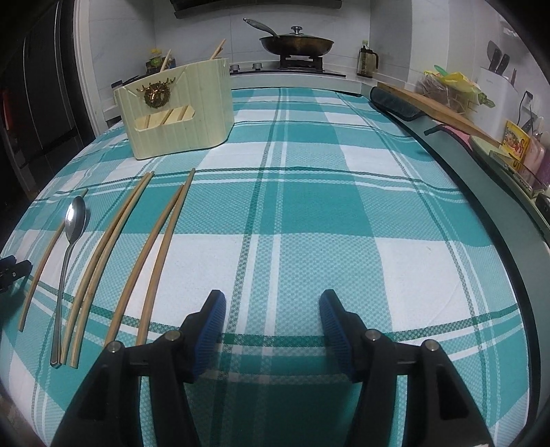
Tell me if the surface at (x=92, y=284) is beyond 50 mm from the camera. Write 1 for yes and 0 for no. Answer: 1
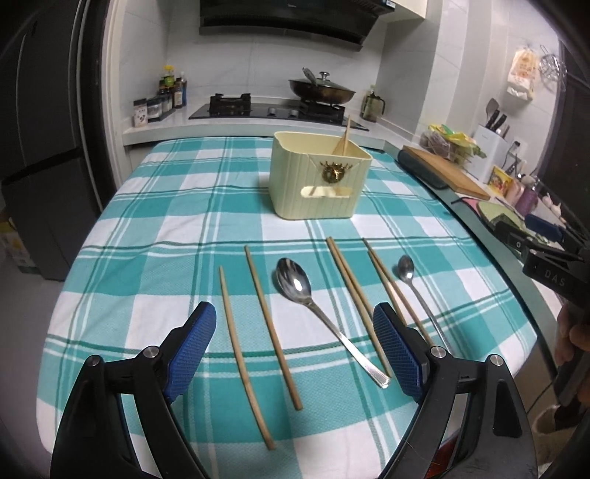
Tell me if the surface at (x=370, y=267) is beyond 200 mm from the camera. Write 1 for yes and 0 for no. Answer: 1
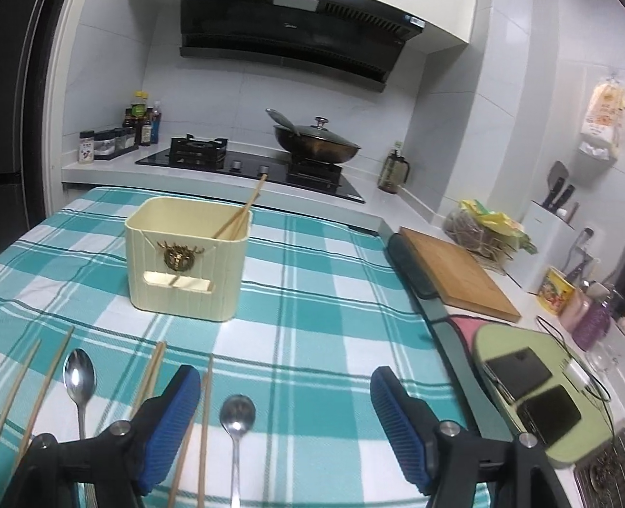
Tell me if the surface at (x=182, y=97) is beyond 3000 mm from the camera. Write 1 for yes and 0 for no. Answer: 0
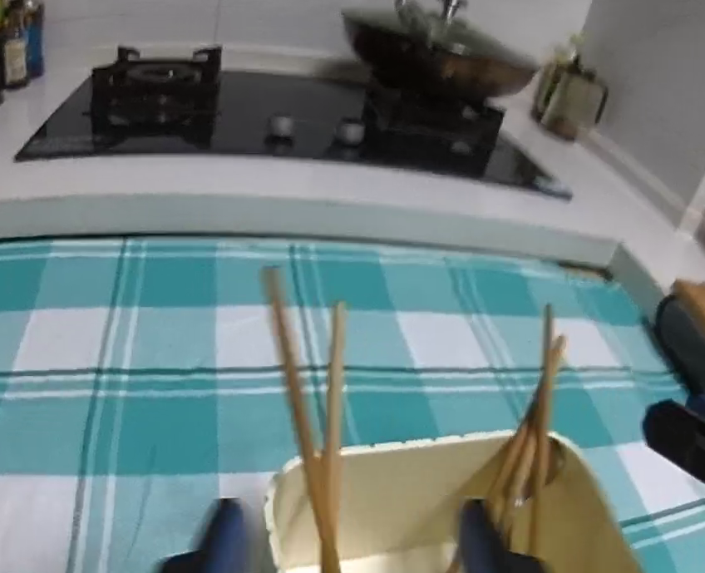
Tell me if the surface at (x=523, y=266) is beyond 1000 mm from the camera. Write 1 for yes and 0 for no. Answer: 0
